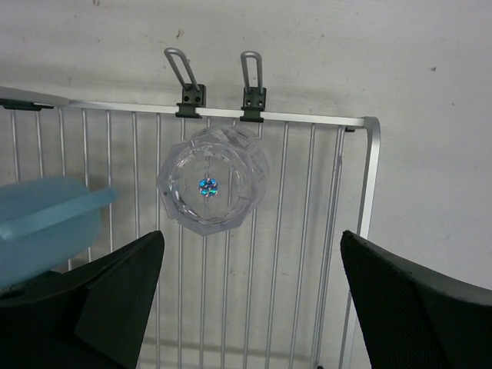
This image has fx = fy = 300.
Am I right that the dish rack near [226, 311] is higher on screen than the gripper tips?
No.

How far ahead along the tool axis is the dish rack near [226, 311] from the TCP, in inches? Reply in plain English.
Looking down the gripper's axis, the fingertips are behind the dish rack near [226, 311] by 1.4in.

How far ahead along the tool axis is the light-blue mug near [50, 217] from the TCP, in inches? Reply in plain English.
Looking down the gripper's axis, the fingertips are behind the light-blue mug near [50, 217] by 1.7in.

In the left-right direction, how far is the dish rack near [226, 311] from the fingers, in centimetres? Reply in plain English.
With respect to the gripper tips, the lateral displacement of the dish rack near [226, 311] is 2.9cm to the left.

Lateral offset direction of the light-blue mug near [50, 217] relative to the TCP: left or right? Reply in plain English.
The lateral correction needed for the light-blue mug near [50, 217] is to the left.

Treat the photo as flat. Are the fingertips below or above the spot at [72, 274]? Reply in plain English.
The fingertips appear above the spot at [72, 274] in the photo.

